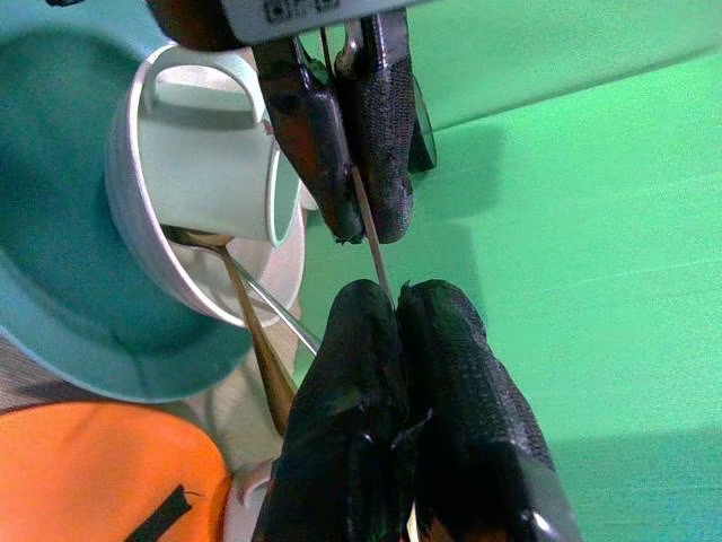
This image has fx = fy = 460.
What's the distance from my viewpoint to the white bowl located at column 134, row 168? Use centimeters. 18.1 centimeters, roughly.
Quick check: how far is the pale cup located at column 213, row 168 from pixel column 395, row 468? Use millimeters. Best guess: 182 millimeters.
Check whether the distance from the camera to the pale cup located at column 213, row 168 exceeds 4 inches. Yep
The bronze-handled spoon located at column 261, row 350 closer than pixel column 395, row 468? Nope
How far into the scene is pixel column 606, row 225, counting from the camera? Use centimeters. It's 36.3 centimeters away.
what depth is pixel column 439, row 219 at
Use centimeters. Looks like 42.9 centimeters.
